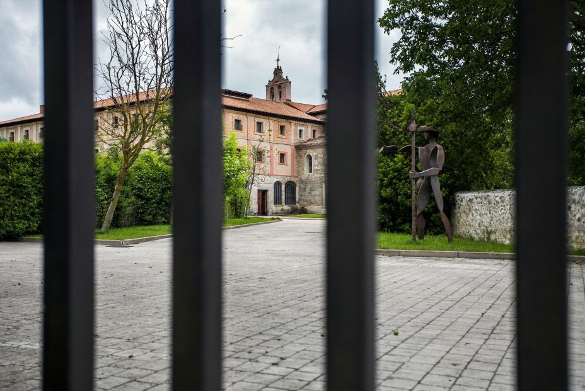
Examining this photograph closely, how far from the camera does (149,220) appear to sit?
26141 millimetres

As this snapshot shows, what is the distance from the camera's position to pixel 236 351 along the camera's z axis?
3998 mm

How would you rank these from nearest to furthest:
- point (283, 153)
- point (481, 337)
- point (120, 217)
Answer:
1. point (481, 337)
2. point (120, 217)
3. point (283, 153)

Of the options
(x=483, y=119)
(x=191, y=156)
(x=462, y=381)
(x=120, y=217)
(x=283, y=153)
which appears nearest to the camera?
(x=191, y=156)

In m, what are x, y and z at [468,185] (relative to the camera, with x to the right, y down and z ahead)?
(6.53, -0.37, 19.75)

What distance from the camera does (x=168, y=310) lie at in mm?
5711

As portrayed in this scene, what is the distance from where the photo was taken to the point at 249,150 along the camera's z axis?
4875 cm

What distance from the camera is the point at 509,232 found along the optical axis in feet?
49.0

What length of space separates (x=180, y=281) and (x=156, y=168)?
27.4 m

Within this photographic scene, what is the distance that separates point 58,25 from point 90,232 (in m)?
0.38

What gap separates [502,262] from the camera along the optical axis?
11.4 metres

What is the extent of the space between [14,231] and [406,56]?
14.2m

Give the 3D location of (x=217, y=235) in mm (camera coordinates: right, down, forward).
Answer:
(-123, 65, 872)

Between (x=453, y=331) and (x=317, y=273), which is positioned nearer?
(x=453, y=331)

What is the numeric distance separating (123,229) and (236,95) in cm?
3233

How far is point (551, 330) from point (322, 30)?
20.8 inches

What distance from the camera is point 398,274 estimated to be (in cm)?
925

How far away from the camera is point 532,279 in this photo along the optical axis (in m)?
0.69

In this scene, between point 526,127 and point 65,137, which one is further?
point 65,137

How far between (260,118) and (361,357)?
5098cm

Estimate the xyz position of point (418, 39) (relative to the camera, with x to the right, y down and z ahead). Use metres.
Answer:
(3.86, -4.78, 16.38)

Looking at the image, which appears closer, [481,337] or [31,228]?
[481,337]

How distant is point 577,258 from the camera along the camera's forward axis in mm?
11039
